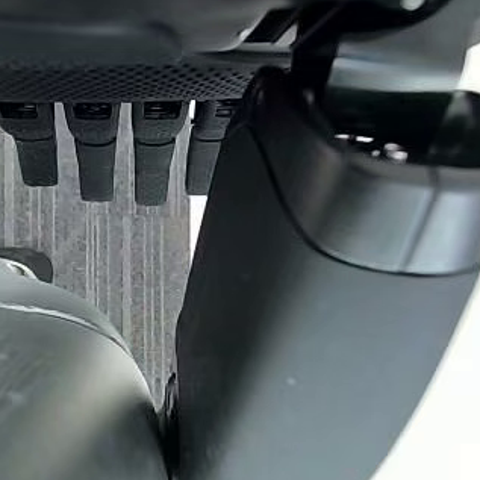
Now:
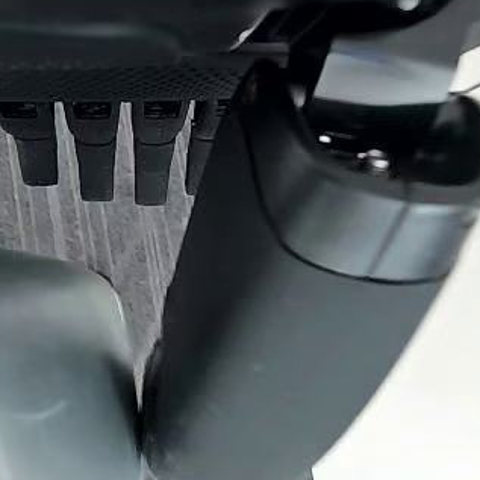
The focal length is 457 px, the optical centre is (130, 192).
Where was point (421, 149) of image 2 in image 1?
on the gripper
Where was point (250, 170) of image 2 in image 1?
on the gripper
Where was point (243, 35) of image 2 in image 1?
on the gripper
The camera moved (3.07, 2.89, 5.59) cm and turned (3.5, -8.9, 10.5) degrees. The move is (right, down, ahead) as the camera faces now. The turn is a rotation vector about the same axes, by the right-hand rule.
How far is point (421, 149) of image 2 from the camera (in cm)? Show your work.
In image 1: it moves with the camera, so can't triangulate
Depth ~ 6.3 cm
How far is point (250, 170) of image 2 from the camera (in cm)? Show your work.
In image 1: it moves with the camera, so can't triangulate
Depth ~ 6.3 cm
